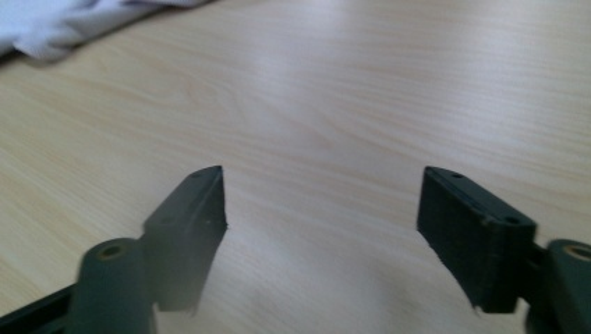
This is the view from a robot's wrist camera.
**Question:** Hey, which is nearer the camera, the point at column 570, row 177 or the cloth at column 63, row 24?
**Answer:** point at column 570, row 177

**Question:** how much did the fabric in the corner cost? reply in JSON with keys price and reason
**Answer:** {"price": null, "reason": "can't tell the price from a photo"}

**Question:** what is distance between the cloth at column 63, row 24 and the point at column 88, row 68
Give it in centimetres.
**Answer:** 9.4

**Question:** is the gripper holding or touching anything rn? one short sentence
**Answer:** No object is between the jaws.

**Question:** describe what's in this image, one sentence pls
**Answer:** An open black two-jaw gripper is over a light wood-grain surface, with part of a pale greyish cloth at the top left.

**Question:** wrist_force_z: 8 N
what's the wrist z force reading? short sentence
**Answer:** The wrist z force reads 8 N.

